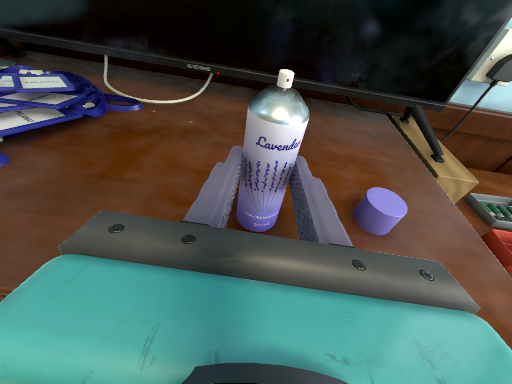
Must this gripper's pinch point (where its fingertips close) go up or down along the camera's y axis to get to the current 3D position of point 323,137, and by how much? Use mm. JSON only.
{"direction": "up", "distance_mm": 76}

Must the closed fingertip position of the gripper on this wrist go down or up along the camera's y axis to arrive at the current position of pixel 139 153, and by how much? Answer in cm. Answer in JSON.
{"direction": "up", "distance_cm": 2.7}

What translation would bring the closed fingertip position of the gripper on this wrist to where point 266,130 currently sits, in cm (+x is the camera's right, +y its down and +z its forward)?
(-0.3, -1.5, -5.7)

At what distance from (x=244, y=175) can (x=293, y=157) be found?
0.046 m

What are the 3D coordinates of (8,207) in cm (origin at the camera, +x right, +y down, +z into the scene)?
(-25.3, 1.6, 22.1)

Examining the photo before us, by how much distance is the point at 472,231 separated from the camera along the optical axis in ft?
0.927

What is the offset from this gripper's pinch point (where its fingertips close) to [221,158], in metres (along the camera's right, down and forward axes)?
(-0.062, -0.023, 0.118)

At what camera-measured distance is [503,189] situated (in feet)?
1.913

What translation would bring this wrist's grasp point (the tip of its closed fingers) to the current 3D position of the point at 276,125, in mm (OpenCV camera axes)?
(3, -17, -61)

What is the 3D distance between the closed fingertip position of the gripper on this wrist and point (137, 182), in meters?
0.170

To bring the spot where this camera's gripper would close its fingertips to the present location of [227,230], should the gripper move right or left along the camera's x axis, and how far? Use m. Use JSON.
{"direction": "left", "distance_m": 0.021}

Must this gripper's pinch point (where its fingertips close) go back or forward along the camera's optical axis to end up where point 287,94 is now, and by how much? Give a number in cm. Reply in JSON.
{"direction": "back", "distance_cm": 6.0}

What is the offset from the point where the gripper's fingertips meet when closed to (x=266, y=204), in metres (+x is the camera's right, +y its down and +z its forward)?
(-0.001, 0.039, -0.005)

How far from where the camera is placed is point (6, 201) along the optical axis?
0.225 meters

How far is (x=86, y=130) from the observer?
12.98 inches

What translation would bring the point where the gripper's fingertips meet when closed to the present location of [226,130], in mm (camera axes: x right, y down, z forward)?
(-63, -81, 176)

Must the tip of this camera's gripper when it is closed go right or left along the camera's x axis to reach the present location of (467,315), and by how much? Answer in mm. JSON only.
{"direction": "right", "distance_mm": 51}

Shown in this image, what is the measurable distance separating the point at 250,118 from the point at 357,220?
7.51 inches

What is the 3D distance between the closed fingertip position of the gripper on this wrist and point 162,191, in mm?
139

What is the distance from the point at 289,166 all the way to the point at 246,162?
0.036 m
